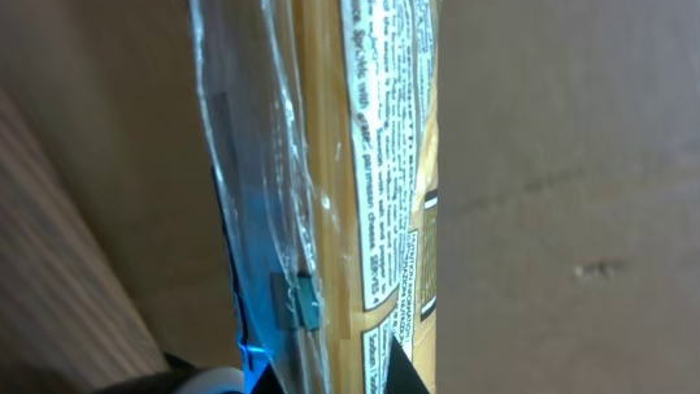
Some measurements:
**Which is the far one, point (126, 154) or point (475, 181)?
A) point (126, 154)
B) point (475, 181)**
A) point (126, 154)

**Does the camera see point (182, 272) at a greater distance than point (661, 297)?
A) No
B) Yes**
B) Yes

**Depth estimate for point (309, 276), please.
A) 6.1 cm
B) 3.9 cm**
A) 6.1 cm

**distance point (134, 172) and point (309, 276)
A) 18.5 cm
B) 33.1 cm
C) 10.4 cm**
A) 18.5 cm

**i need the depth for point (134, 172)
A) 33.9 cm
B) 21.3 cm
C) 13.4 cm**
B) 21.3 cm

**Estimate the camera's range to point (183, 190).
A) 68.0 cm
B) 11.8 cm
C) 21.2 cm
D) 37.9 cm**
C) 21.2 cm

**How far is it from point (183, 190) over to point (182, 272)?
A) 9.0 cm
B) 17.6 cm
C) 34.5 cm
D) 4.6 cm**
D) 4.6 cm

